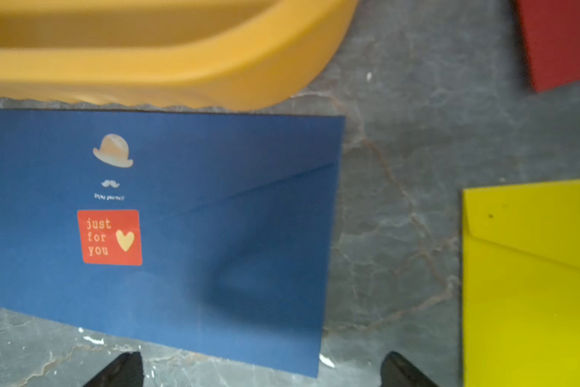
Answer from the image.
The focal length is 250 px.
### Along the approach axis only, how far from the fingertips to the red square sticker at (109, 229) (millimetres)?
about 54 mm

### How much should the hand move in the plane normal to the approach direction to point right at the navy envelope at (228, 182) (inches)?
0.6 in left, then 2.0 in up

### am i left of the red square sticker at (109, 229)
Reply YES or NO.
NO

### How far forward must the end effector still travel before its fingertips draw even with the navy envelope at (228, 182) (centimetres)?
about 4.9 cm

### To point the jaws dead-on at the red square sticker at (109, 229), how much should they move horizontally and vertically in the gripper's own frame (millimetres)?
81 mm left, then 26 mm up

